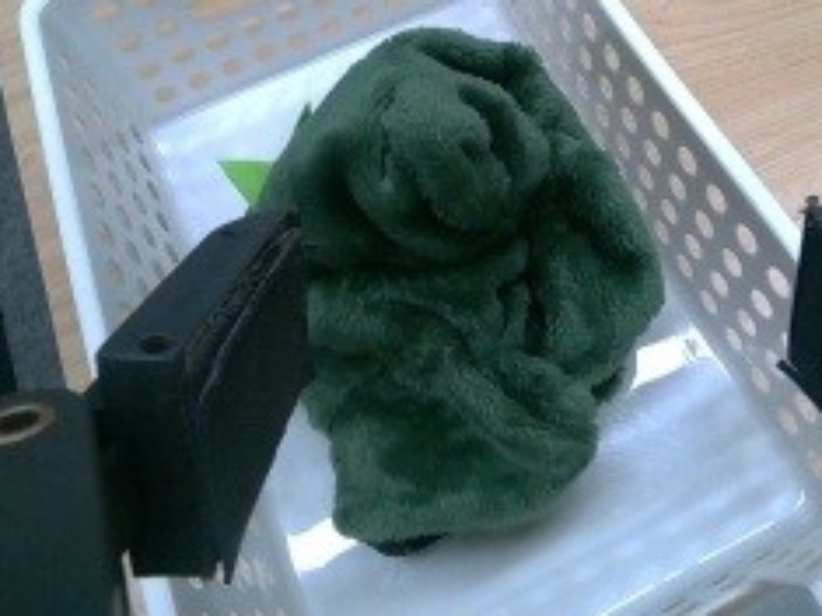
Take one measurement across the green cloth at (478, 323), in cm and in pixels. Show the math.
True size ~ 13.3 cm
Endpoints: (416, 30), (521, 519)
Size in the image = sqrt((521 - 416)**2 + (519 - 30)**2) = 500 px
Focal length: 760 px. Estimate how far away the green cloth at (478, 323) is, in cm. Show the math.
Distance from the camera = focal length * true size / size in the image = 760 * 13.3 / 500 = 20.2 cm
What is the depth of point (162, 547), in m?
0.070
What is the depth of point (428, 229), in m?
0.183
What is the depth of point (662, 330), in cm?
25.4
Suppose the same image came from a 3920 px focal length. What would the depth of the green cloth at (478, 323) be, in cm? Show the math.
Distance from the camera = focal length * true size / size in the image = 3920 * 13.3 / 500 = 104.3 cm
